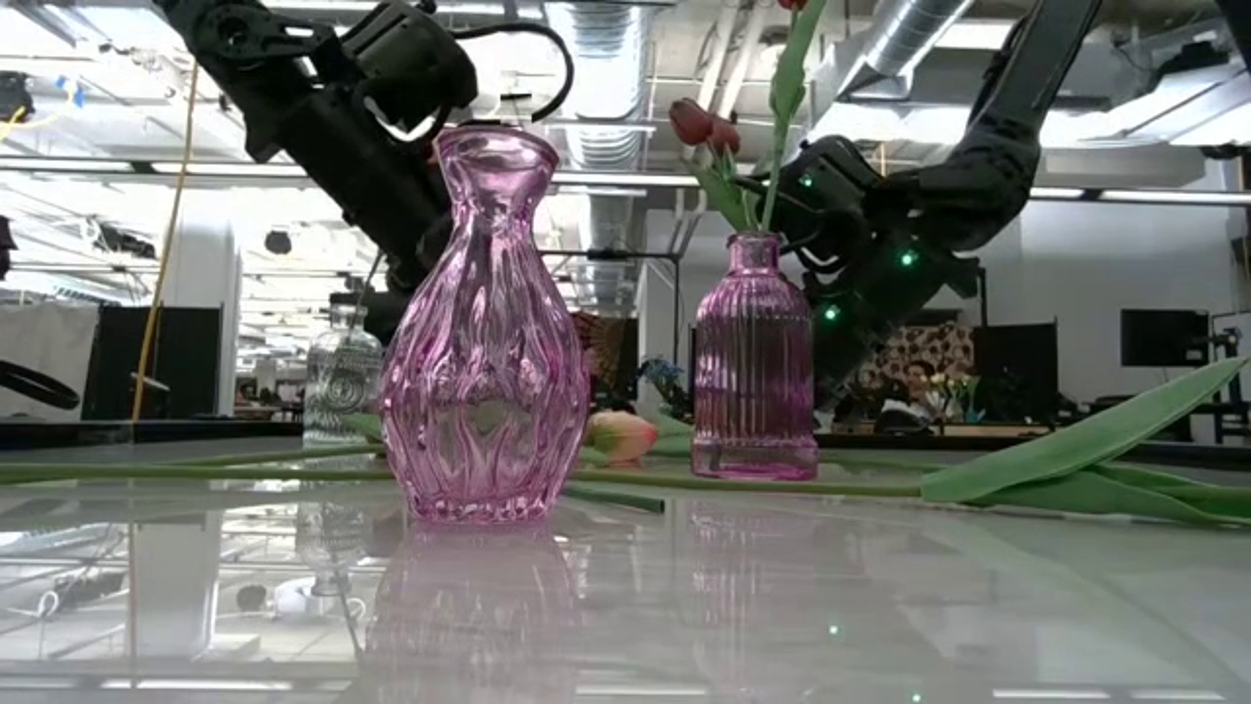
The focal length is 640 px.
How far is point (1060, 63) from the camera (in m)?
0.413
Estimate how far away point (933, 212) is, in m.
0.425
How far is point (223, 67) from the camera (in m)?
0.393
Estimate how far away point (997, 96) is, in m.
0.421
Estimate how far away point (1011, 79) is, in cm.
42.0
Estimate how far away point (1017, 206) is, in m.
0.400
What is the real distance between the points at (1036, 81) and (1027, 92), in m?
0.010
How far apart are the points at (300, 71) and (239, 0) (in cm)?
4.9
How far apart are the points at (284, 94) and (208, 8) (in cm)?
6.0
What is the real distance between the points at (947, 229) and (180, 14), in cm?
50.4
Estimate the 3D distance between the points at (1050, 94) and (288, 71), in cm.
49.3
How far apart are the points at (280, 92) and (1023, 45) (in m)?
0.491
